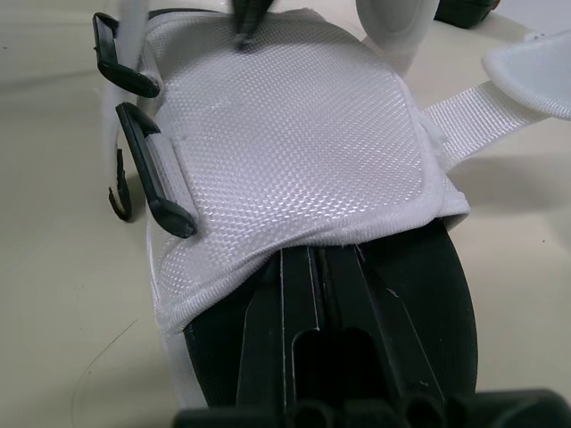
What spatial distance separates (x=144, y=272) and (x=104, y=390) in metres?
0.038

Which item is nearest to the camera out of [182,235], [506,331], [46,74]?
[182,235]

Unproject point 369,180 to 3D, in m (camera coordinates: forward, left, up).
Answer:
(0.089, -0.022, 0.009)

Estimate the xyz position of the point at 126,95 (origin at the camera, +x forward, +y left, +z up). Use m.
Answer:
(0.101, 0.047, 0.035)

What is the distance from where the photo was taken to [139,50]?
10.2 cm

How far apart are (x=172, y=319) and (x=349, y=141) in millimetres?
68

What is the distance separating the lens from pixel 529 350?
12.7 cm

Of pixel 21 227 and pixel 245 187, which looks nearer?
pixel 245 187

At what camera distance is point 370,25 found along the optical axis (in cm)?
13.9

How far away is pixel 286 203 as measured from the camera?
8.4 centimetres

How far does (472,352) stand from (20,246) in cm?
14.7

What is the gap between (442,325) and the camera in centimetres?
9.5

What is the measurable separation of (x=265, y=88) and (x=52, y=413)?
0.105 metres

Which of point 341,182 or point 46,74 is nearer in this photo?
point 341,182

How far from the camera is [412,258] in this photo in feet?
0.328

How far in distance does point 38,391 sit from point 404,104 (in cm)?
13.3

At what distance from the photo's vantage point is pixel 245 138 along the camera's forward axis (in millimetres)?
96

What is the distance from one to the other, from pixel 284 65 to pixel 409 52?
0.068 m

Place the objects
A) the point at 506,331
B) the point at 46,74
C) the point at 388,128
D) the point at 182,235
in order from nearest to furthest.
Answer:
the point at 182,235 → the point at 388,128 → the point at 506,331 → the point at 46,74

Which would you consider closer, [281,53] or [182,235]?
[182,235]

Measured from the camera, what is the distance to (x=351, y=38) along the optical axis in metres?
0.123

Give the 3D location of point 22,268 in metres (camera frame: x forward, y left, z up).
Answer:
(0.111, 0.085, -0.018)

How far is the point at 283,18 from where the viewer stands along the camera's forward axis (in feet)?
0.398
